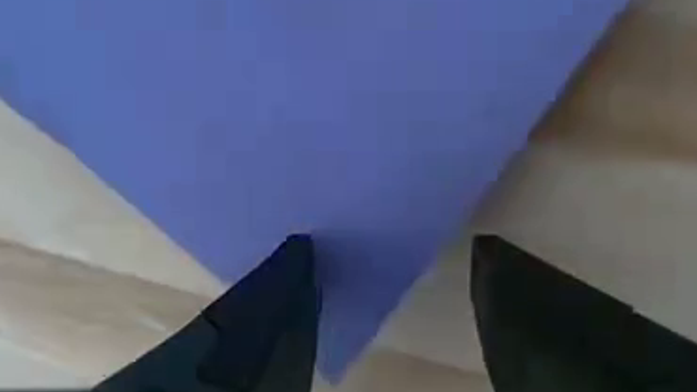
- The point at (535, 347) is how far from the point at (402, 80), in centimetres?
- That's roughly 5.4 centimetres.
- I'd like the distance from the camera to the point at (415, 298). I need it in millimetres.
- The depth is 124 millimetres.
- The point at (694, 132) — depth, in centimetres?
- It's roughly 10.0 centimetres from the lens.
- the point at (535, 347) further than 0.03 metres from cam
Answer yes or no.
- Yes.
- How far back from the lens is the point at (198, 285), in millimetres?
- Depth: 143 millimetres.
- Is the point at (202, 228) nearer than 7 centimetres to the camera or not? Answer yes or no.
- No.
